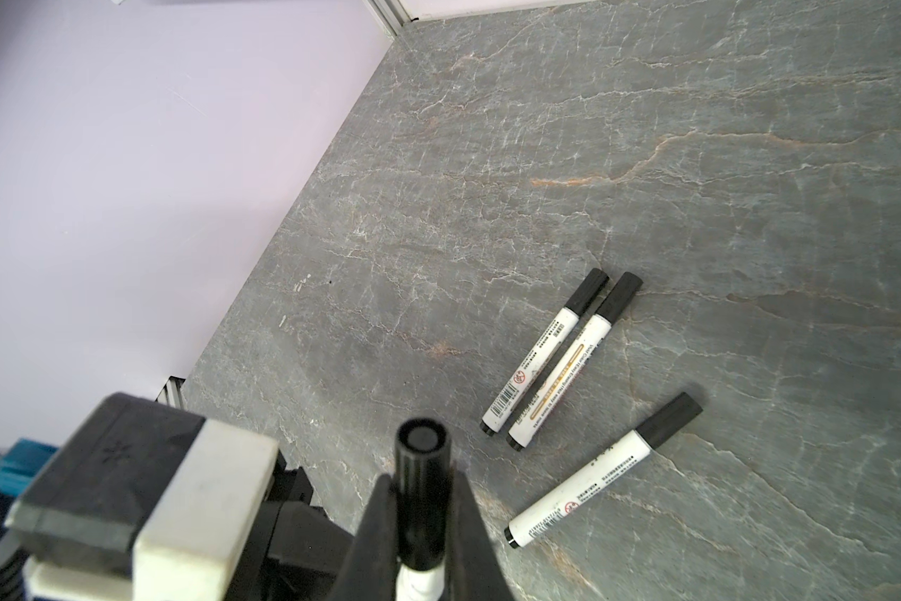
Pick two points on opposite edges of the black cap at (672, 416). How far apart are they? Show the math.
Physical size ~ 3.3 cm
Edge pixels: (644, 439), (693, 400)
Apparent size = sqrt((693 - 644)**2 + (439 - 400)**2) = 63 px
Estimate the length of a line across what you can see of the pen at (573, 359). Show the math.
Physical size ~ 13.7 cm
Edge pixels: (511, 446), (634, 275)
Apparent size = sqrt((634 - 511)**2 + (446 - 275)**2) = 211 px
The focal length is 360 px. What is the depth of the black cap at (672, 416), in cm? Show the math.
Distance from the camera = focal length * physical size / apparent size = 360 * 3.3 / 63 = 18.9 cm
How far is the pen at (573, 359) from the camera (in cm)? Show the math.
Distance from the camera = focal length * physical size / apparent size = 360 * 13.7 / 211 = 23.4 cm
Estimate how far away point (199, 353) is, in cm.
64.1
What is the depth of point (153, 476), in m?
0.08
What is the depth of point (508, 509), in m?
0.24
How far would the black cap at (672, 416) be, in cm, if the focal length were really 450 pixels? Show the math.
Distance from the camera = focal length * physical size / apparent size = 450 * 3.3 / 63 = 23.6 cm
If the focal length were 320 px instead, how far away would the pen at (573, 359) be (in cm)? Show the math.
Distance from the camera = focal length * physical size / apparent size = 320 * 13.7 / 211 = 20.8 cm
